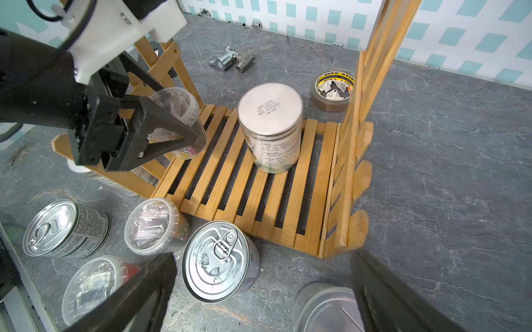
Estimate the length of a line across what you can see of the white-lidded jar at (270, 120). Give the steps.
True size ≈ 12.6 cm
Edges: (270, 83), (270, 172)
Size in pixels = 172 - 83 = 89 px
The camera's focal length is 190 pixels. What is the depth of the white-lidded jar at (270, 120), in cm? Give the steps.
Depth = focal length * true size / size in pixels = 190 * 12.6 / 89 = 26.9 cm
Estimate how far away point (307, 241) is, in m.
0.258
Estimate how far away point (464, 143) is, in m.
0.310
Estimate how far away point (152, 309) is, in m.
0.082
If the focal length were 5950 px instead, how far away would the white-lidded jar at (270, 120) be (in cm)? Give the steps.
Depth = focal length * true size / size in pixels = 5950 * 12.6 / 89 = 842.4 cm
